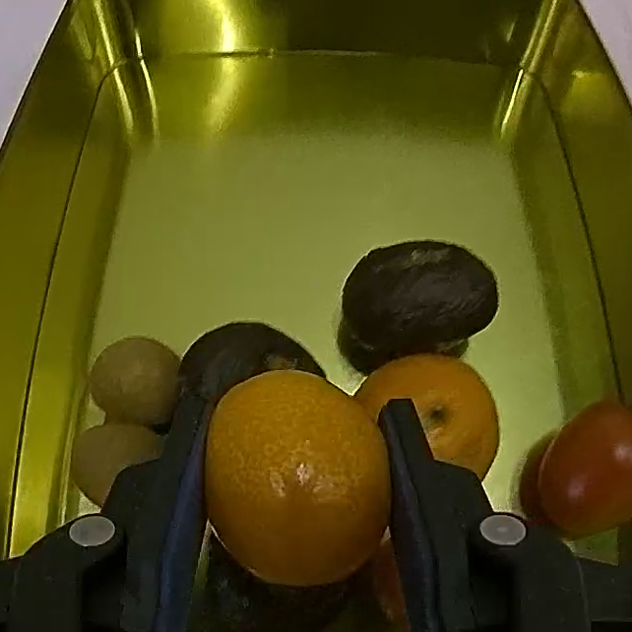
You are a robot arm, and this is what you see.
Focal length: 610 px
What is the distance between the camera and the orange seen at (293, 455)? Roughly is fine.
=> It's roughly 9 cm from the lens.
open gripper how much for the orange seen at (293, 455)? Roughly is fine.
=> About 3 cm across.
